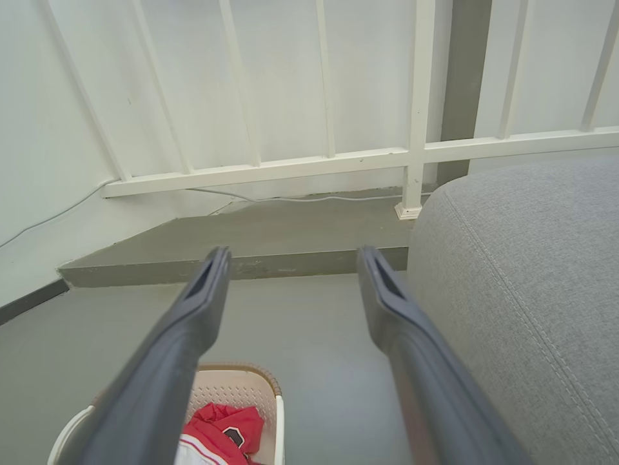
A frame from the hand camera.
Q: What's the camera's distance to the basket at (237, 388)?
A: 47 cm
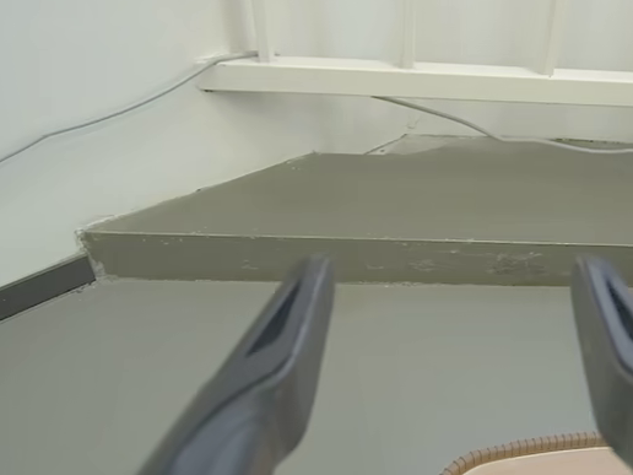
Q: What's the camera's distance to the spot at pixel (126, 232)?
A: 85 cm
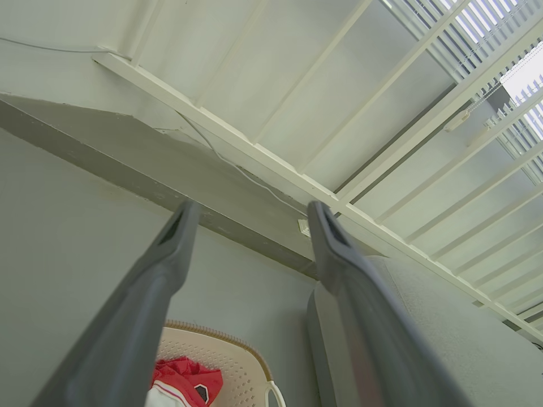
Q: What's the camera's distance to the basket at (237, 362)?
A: 51 cm
